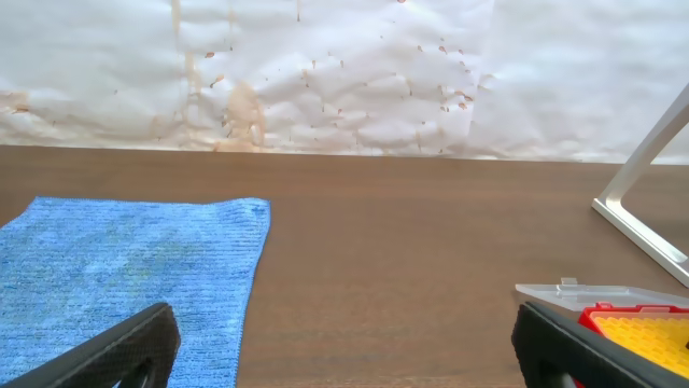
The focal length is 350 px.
How far apart sideways are the gripper tips and the cloth at pixel <101, 258>, and in what direction? Tell me briefly. It comes to 0.261 metres left.
What is the projected distance from the fingertips to the cloth at pixel <101, 258> along the approach direction? Tell me briefly. Roughly 0.208 metres ahead of the tips.
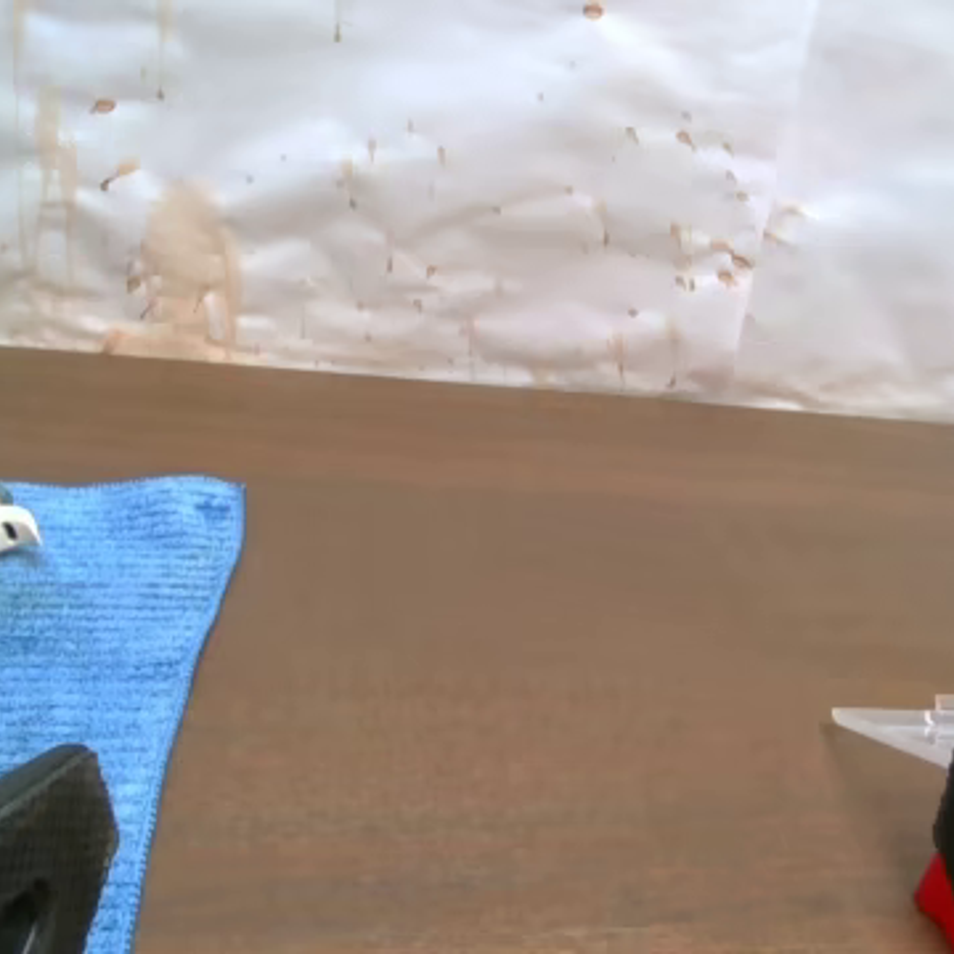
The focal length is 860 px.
How far apart sideways are the gripper tips and the cloth at pixel <54, 663>, and in what direction? Tell me briefly. It comes to 0.188 metres left.
What is the projected distance from the fingertips to the cloth at pixel <54, 663> along the approach direction? Tell me briefly. Roughly 0.184 metres ahead of the tips.
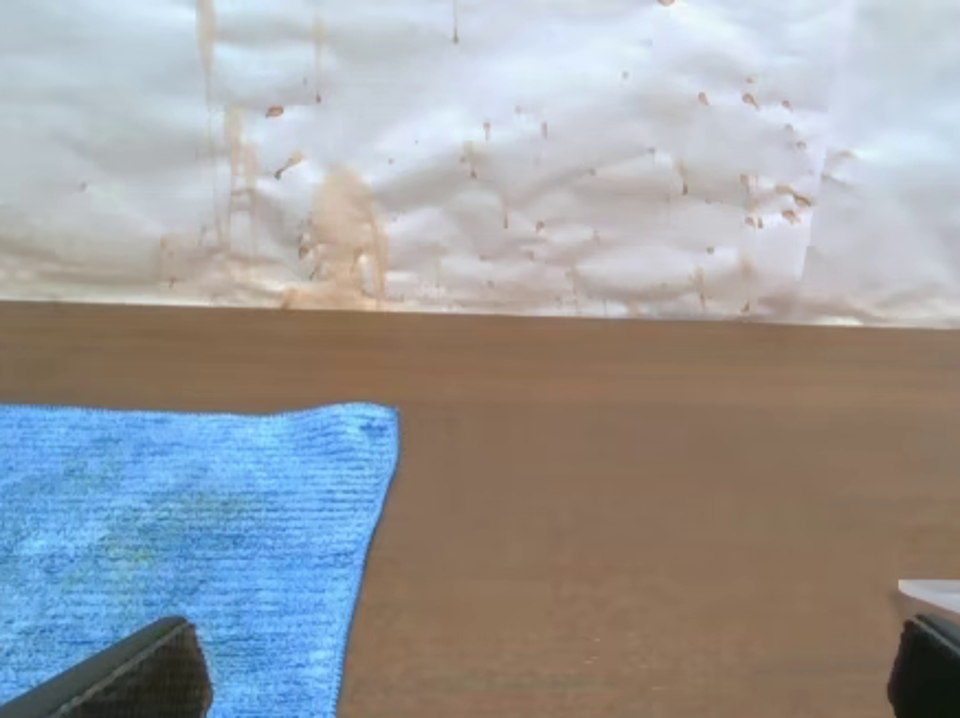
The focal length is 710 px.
How far apart sideways are the gripper tips and the cloth at pixel <51, 525>, and in what direction? Tell me briefly. It comes to 0.261 metres left.
What is the projected distance from the fingertips to the cloth at pixel <51, 525> along the approach direction? Tell me briefly. Roughly 0.208 metres ahead of the tips.
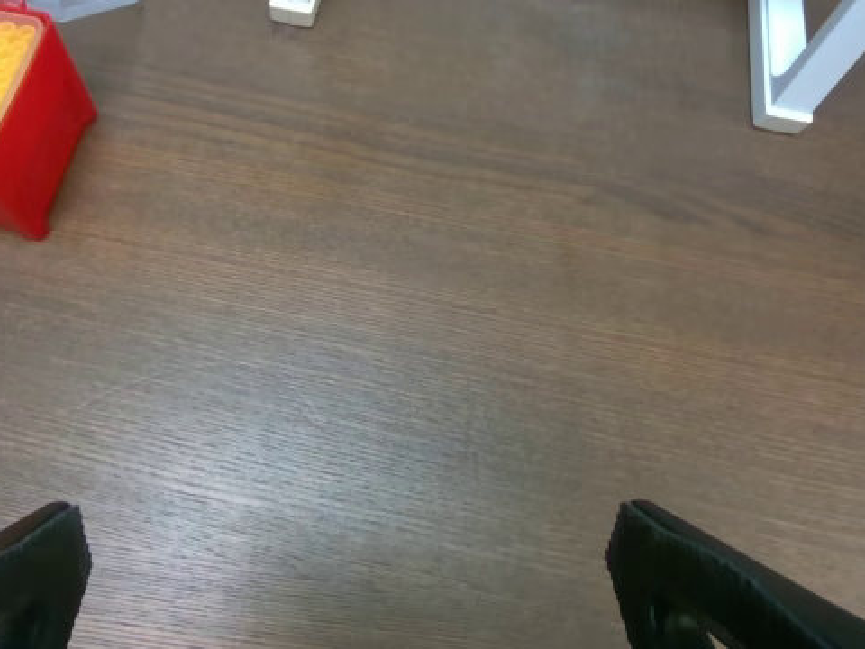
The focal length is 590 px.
How far apart sideways are the gripper tips and the white post at pixel <802, 69>, and in what direction? Tell me briefly. It comes to 0.232 metres right.
What is the projected distance from the fingertips to the white post at pixel <802, 69> along the approach direction? Tell me briefly. Roughly 0.265 metres ahead of the tips.
